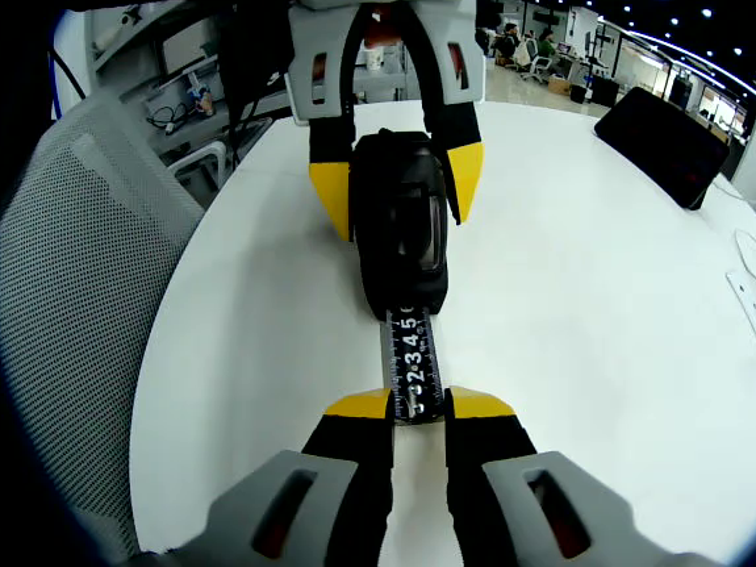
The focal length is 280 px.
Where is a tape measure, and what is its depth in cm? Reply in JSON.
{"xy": [414, 369], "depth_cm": 12.7}
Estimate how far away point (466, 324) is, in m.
0.15
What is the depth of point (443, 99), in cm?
11.9
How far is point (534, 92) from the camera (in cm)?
320.8
